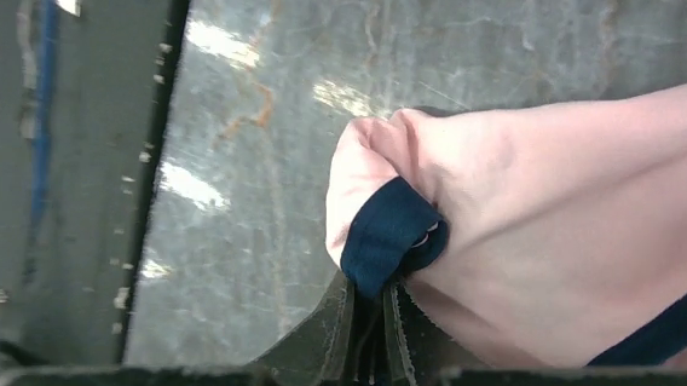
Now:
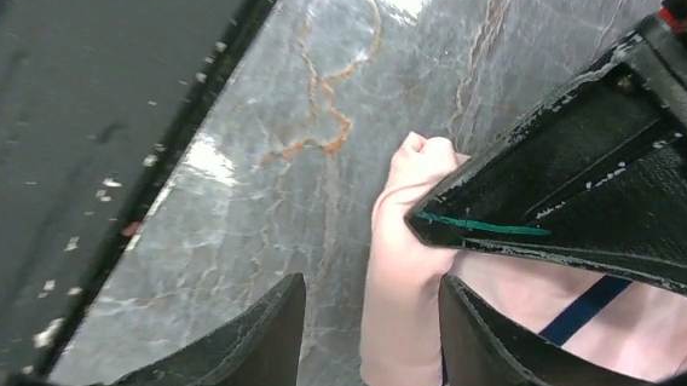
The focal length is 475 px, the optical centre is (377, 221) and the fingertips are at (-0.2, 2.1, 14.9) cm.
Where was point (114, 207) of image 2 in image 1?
[133, 198]
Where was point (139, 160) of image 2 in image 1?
[137, 157]
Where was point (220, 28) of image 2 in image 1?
[159, 30]
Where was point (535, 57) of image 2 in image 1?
out of view
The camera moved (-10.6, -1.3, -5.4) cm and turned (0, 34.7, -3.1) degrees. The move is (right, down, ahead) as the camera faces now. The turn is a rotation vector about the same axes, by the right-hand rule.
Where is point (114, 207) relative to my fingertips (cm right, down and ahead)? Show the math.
Same point in image 1: (133, 198)
Lens distortion: small
Without the rotation = (133, 198) rotated by (0, -34.7, 3.1) degrees = (-507, 140)
Shift in x = -507 − 114 = -621 px
Pixels from centre = -507 − 377 = -884 px
Depth = (focal length × move right − pixels from centre × move ahead) / shift = (475 × (-10.6) − (-884) × (-5.4)) / (-621) = (-5035 − 4773.6) / (-621) = -9808.6 / (-621) = 15.8 cm
Right of the camera = (x − centre x) × depth / focal length = (114 − 377) × 15.8 / 475 = -8.7 cm
Down from the camera = (y − centre y) × depth / focal length = (207 − 221) × 15.8 / 475 = -0.5 cm
Offset = (right, down, depth) − fingertips = (-8.7, -0.5, 15.8) − (-0.2, 2.1, 14.9) = (-8.5, -2.6, 0.9) cm
Between the fingers? no
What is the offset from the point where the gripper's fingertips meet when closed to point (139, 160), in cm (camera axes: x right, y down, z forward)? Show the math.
Same point in image 1: (137, 157)
Lens distortion: small
Without the rotation = (137, 157) rotated by (0, -34.7, 3.1) degrees = (-487, 65)
Shift in x = -487 − 139 = -626 px
Pixels from centre = -487 − 377 = -864 px
Depth = (focal length × move right − pixels from centre × move ahead) / shift = (475 × (-10.6) − (-864) × (-5.4)) / (-626) = (-5035 − 4665.6) / (-626) = -9700.6 / (-626) = 15.5 cm
Right of the camera = (x − centre x) × depth / focal length = (139 − 377) × 15.5 / 475 = -7.8 cm
Down from the camera = (y − centre y) × depth / focal length = (160 − 221) × 15.5 / 475 = -2.0 cm
Offset = (right, down, depth) − fingertips = (-7.8, -2.0, 15.5) − (-0.2, 2.1, 14.9) = (-7.6, -4.1, 0.6) cm
Between the fingers? no
